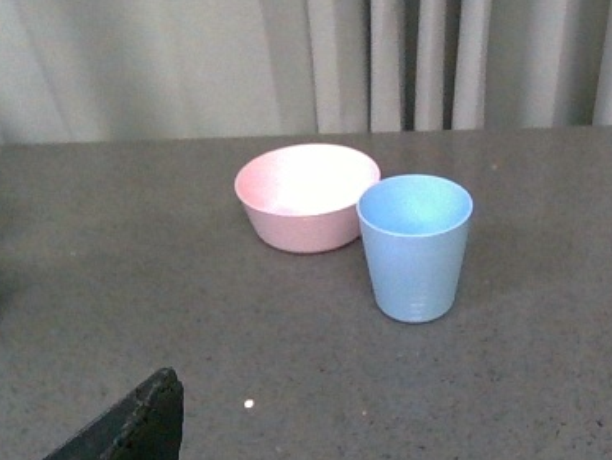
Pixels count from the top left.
- Sanity check: how long is the cup near (415, 217) really, in mm? Number only.
= 104
- What's the actual width across the cup near (415, 217), in mm? Number only.
= 65
